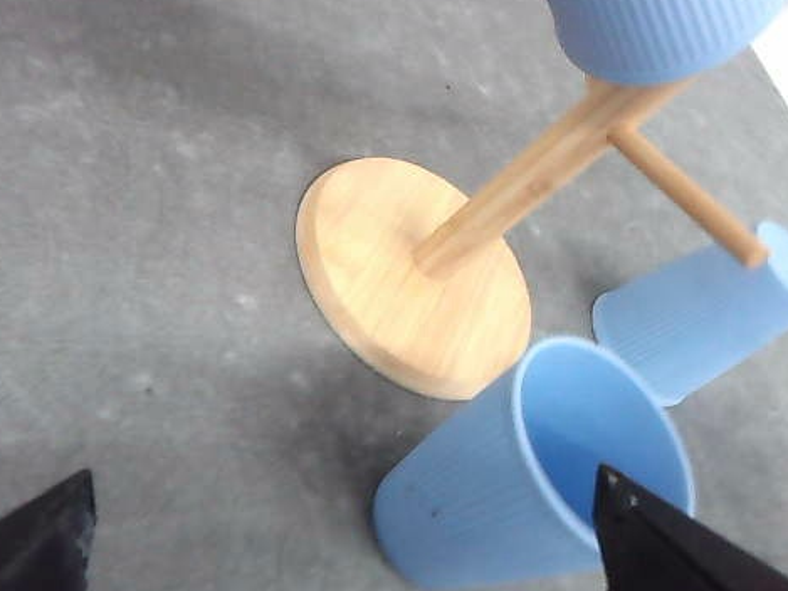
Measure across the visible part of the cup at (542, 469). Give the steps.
Actual size ≈ 12.6 cm
Edges: (389, 558), (655, 405)
Apparent size = √((655 − 389)² + (558 − 405)²) = 307 px
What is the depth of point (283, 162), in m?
0.423
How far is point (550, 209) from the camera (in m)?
0.544
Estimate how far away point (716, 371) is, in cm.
46.9
